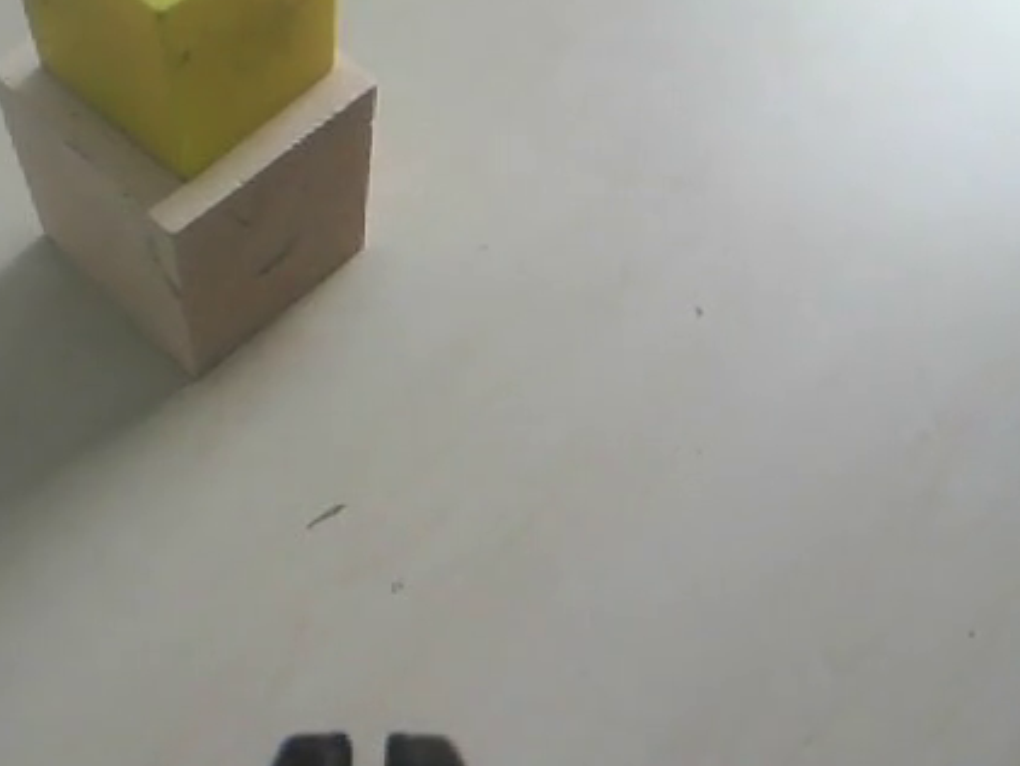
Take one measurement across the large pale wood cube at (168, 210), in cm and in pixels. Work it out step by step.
Real span ~ 10.6 cm
Opposite edges: (37, 206), (363, 218)
Span in pixels = sqrt((363 - 37)**2 + (218 - 206)**2) = 326 px
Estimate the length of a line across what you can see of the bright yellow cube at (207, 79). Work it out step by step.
Real span ~ 7.2 cm
Opposite edges: (59, 79), (320, 79)
Span in pixels = 320 - 59 = 261 px
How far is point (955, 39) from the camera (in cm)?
46.7
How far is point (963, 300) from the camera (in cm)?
41.9
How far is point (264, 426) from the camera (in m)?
0.39
